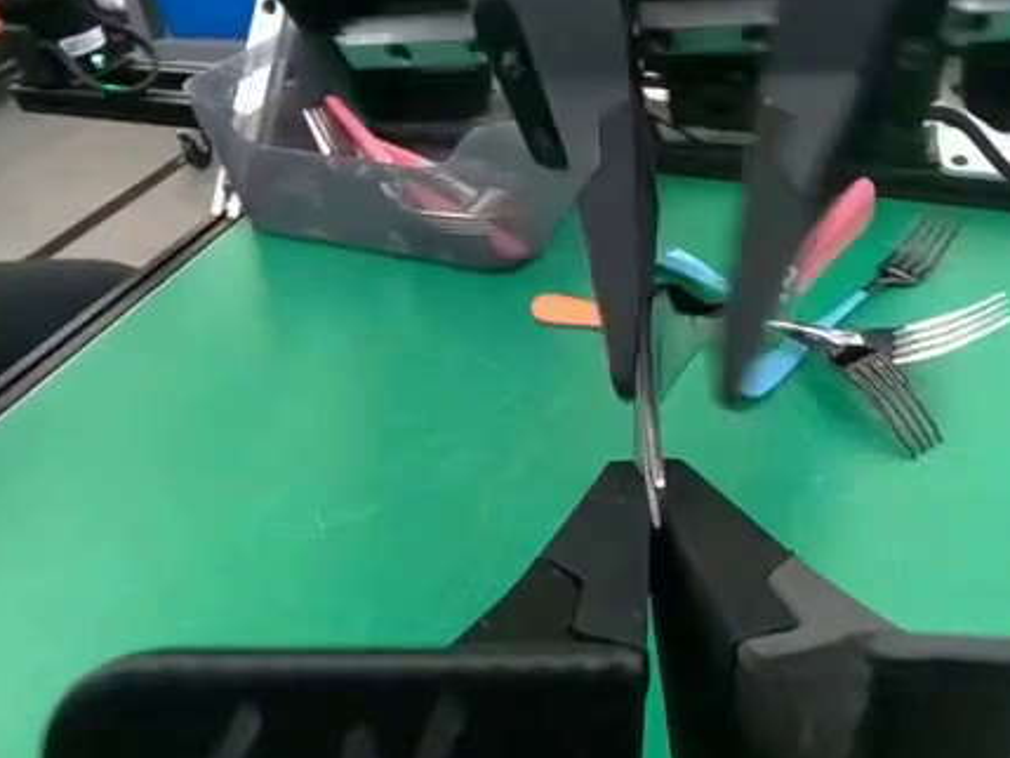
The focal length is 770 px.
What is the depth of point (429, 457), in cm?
29.9
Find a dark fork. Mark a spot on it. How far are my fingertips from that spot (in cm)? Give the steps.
Where the fingertips would meet: at (639, 499), depth ≈ 10.9 cm
Dark fork: at (869, 370), depth ≈ 31.0 cm
Forward = object depth - fingertip depth = 31.0 - 10.9 = 20.1 cm
Right of the fingertips ≈ 11.3 cm
Down from the fingertips ≈ -1.8 cm
Distance = √(forward² + right² + down²) = √(20.1² + 11.3² + (-1.8)²) = 23.1 cm
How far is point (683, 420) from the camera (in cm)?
31.1
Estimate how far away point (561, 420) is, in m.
0.31
